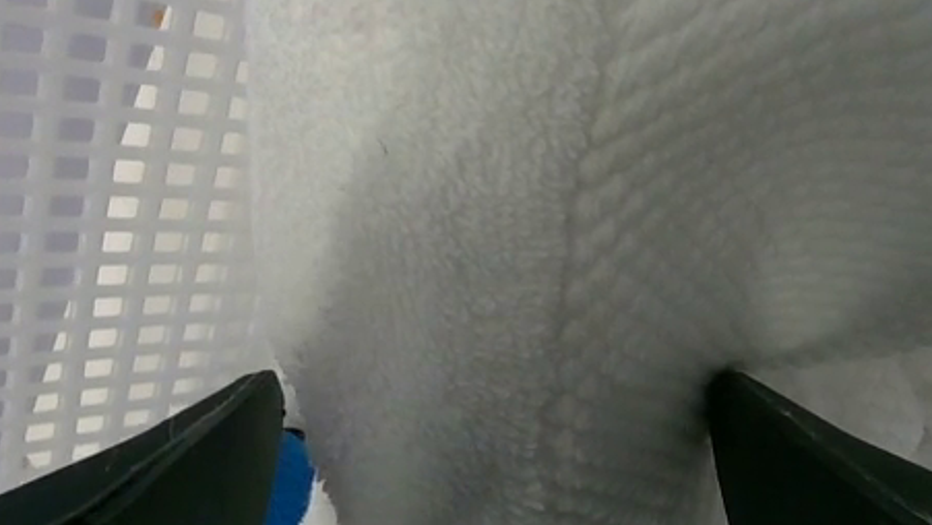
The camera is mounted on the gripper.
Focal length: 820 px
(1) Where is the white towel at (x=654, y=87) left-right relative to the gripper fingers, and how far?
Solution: Right 23 millimetres.
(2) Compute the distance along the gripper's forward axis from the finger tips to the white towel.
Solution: 14 millimetres.
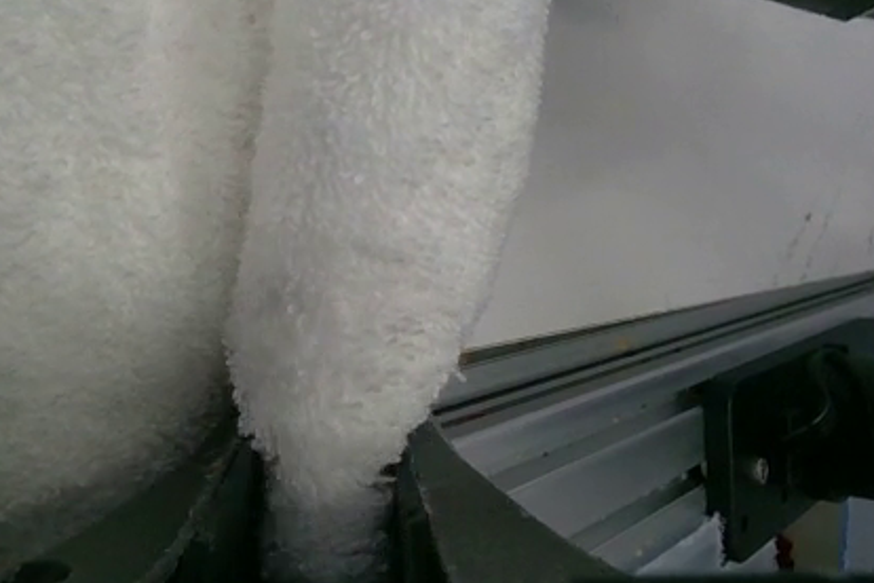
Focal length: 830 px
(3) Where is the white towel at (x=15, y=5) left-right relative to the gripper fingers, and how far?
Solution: Left 45 millimetres.
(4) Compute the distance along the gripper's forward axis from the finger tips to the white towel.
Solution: 29 millimetres.
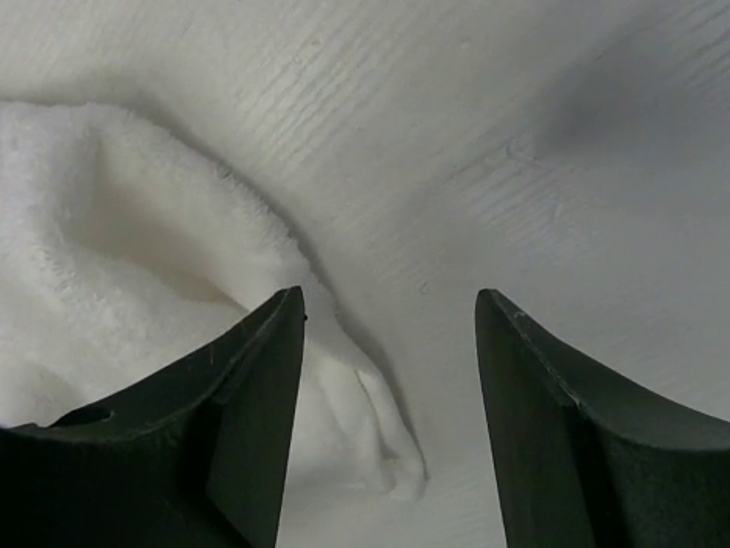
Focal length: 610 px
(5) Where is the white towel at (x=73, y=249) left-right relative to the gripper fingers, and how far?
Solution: Left 103 millimetres.
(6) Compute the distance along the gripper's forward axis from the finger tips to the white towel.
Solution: 39 millimetres.
